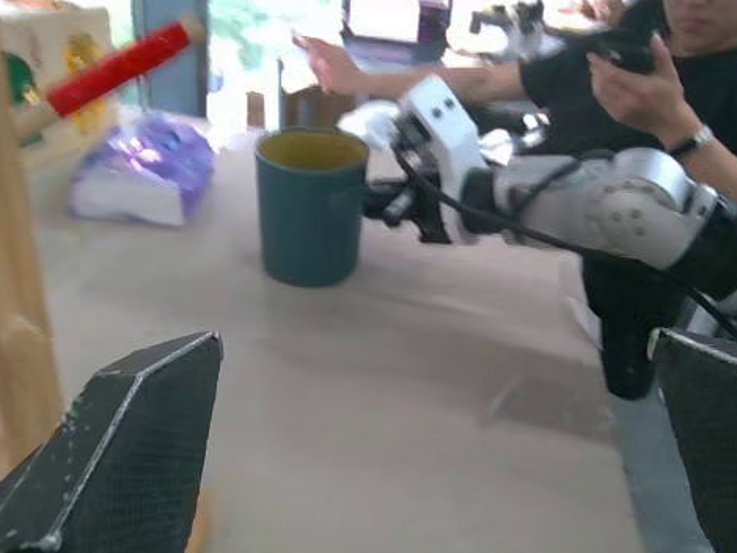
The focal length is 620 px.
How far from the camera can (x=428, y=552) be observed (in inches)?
10.33

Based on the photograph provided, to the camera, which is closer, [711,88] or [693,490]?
[693,490]

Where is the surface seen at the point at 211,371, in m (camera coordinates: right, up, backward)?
(-0.025, -0.015, -0.099)

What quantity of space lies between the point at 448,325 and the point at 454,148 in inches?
4.72

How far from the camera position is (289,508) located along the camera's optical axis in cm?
27.3

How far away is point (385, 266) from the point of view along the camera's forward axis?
19.54 inches

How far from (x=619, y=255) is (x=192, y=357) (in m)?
0.321

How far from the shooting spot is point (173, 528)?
77 millimetres

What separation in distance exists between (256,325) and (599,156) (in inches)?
9.28

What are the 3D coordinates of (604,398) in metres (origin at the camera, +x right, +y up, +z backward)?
(0.147, -0.076, -0.378)

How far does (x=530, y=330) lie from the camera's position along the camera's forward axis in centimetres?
43.8

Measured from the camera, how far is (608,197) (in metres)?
0.345

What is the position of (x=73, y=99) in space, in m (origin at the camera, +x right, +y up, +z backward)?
(-0.084, 0.050, -0.180)

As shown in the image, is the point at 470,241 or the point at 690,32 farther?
the point at 690,32

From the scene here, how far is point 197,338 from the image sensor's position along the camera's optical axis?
9.5 centimetres

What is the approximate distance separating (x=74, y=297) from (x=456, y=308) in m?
0.259

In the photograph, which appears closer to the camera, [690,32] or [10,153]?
[10,153]

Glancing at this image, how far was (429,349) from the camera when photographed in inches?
15.81

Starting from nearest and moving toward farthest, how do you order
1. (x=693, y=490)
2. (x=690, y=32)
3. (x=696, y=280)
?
(x=693, y=490), (x=696, y=280), (x=690, y=32)

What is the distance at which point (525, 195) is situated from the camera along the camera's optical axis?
1.253 ft

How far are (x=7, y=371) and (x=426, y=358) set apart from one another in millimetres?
250

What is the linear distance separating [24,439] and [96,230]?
0.321m

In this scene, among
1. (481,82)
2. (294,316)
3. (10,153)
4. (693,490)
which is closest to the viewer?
(693,490)
